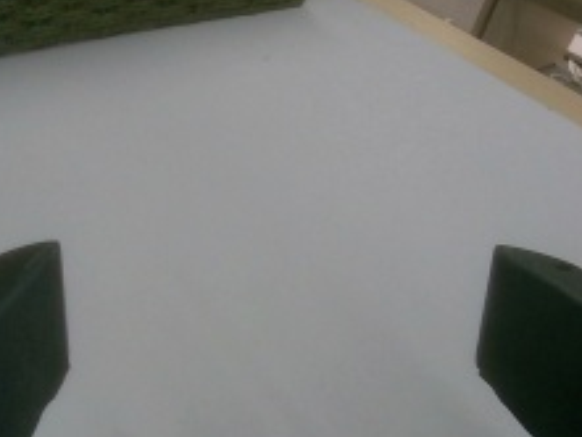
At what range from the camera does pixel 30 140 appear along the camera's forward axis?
0.968 feet

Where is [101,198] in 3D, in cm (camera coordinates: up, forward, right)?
(1.0, 27.3, -9.3)

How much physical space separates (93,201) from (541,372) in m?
0.23

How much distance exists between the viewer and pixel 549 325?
0.09 m

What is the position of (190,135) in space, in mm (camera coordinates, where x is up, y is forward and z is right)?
(48, 327, -58)

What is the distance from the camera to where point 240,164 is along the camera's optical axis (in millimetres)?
315

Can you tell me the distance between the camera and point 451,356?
0.24 metres

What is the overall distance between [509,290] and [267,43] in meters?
0.37

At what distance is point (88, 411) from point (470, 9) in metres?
1.89

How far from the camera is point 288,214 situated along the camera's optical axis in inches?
11.47

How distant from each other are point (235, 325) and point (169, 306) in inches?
1.12

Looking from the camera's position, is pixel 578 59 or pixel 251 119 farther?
pixel 578 59

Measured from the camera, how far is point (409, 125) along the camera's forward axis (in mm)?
379

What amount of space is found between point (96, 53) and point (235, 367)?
0.26 meters

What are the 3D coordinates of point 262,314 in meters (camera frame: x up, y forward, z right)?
(-0.040, 0.241, -0.013)

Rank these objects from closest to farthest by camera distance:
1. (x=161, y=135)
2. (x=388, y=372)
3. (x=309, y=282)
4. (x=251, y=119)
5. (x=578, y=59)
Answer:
1. (x=388, y=372)
2. (x=309, y=282)
3. (x=161, y=135)
4. (x=251, y=119)
5. (x=578, y=59)

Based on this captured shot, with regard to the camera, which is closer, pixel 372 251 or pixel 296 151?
pixel 372 251

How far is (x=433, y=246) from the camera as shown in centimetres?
29.6

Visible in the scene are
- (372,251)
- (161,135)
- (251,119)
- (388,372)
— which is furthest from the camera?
(251,119)

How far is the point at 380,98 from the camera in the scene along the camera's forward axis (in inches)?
15.68

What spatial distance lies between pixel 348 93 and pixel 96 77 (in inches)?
6.58

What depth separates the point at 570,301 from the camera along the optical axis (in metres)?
0.09

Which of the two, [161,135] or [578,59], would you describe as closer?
[161,135]
